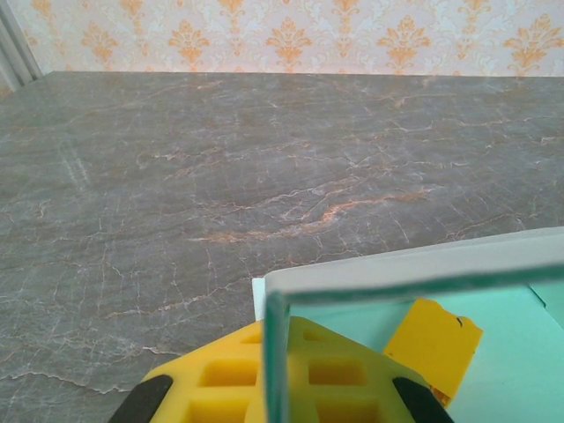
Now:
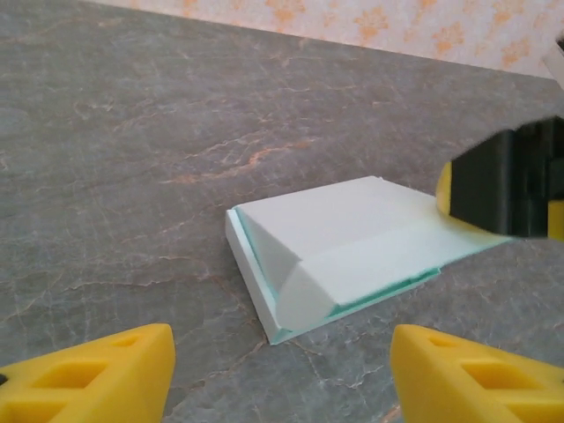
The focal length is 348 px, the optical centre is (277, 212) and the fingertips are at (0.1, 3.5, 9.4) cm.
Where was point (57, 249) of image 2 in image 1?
[29, 316]
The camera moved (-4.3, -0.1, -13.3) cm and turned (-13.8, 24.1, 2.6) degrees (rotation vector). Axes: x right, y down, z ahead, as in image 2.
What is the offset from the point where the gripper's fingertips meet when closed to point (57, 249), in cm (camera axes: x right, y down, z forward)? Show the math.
In image 1: (29, 316)
Lens distortion: small
With the camera's turn undone = (29, 316) rotated by (13.8, -24.1, -2.6) degrees = (-272, 282)
Parallax in x = -272 - 57 = -329 px
Pixels from centre = -272 - 277 = -549 px
Depth = (focal length * move right - pixels from centre * move ahead) / parallax = (348 * (-4.3) - (-549) * (-13.3)) / (-329) = (-1496.4 - 7301.7) / (-329) = -8798.1 / (-329) = 26.7 cm
Right of the camera ~ -17.1 cm
Down from the camera ~ 2.9 cm
From the fingertips = (right, down, depth) - fingertips = (-17.1, 2.9, 26.7) - (0.1, 3.5, 9.4) = (-17.2, -0.6, 17.3) cm
If I closed now, would that point be between the fingertips? no
